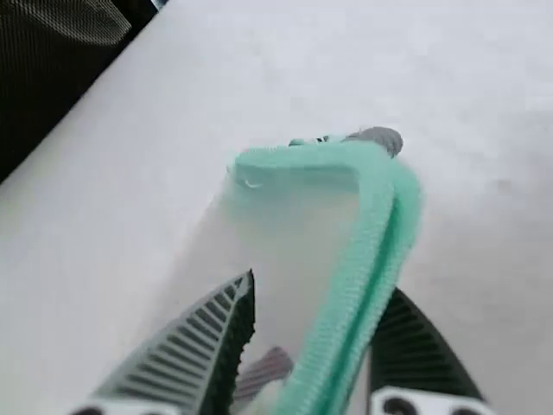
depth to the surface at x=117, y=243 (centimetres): 27.7
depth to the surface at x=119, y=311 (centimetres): 24.8
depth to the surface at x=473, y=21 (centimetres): 23.1
